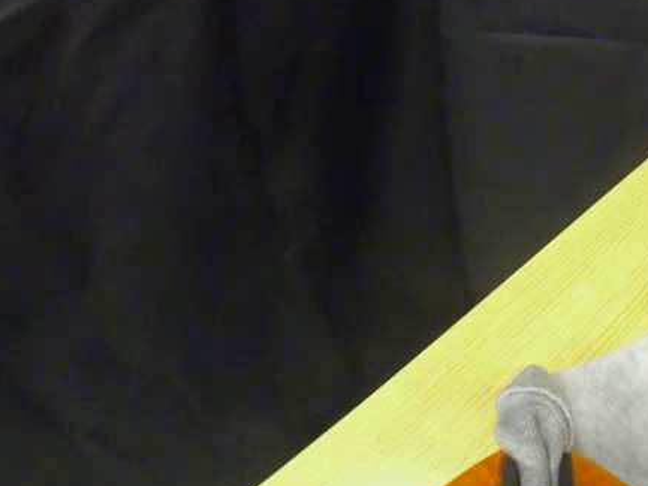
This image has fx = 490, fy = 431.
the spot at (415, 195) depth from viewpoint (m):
0.697
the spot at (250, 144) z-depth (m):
0.467
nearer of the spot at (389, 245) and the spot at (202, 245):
spot at (202, 245)
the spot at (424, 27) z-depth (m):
0.562
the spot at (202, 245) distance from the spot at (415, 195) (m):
0.351
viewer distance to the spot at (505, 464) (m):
0.120
